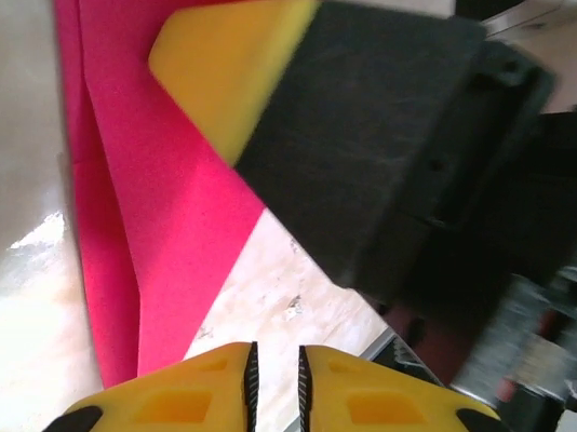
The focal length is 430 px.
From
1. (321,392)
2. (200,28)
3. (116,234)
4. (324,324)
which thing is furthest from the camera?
(324,324)

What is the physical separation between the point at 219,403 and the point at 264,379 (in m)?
0.16

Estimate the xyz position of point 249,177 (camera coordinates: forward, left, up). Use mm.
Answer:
(80, 7, 7)

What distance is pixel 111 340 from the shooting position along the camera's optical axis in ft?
0.41

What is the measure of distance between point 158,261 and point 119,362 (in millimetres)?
35

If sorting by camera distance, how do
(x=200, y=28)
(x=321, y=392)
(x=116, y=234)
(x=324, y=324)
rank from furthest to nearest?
(x=324, y=324), (x=116, y=234), (x=200, y=28), (x=321, y=392)

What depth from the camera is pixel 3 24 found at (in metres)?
0.08

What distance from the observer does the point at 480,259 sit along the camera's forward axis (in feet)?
0.28

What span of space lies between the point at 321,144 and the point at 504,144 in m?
0.04

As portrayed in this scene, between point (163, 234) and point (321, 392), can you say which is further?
point (163, 234)

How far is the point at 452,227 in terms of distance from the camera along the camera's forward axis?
3.72 inches

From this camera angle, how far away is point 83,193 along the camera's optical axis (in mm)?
101

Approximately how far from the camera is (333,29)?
78 mm

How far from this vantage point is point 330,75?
0.08m

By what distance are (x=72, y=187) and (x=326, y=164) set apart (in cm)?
6.1

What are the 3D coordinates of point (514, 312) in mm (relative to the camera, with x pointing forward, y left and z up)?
(73, -39, -16)

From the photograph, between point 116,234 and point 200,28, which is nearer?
point 200,28

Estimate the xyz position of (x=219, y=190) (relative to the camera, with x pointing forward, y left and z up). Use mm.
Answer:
(137, 22, 8)

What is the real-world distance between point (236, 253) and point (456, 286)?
0.09 meters

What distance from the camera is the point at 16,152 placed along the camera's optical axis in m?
0.09

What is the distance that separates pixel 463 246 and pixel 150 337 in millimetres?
100

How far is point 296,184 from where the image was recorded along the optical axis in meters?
0.08

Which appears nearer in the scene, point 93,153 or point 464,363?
point 464,363
